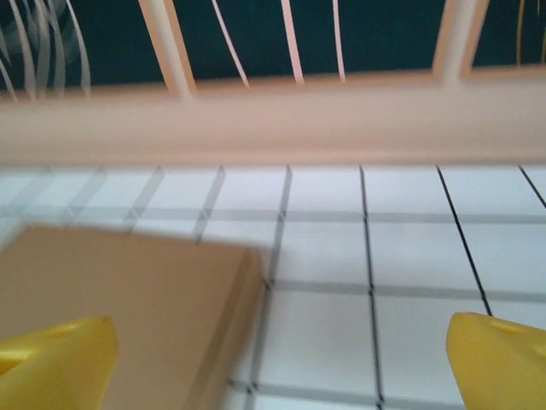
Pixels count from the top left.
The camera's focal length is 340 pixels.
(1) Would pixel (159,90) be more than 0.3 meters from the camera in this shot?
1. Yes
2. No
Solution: 1.
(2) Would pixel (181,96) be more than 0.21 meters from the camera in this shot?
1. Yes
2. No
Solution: 1.
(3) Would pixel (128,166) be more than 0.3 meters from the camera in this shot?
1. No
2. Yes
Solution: 2.
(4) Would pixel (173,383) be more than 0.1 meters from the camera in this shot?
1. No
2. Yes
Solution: 2.
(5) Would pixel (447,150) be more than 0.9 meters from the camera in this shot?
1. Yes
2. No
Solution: 2.
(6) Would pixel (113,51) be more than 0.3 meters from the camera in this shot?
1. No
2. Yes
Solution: 2.
